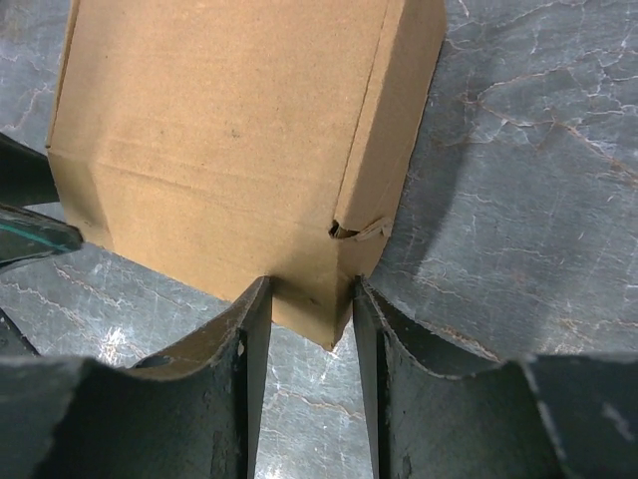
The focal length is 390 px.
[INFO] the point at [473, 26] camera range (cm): 15.8
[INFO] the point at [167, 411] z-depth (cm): 4.8
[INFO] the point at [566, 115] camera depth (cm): 14.1
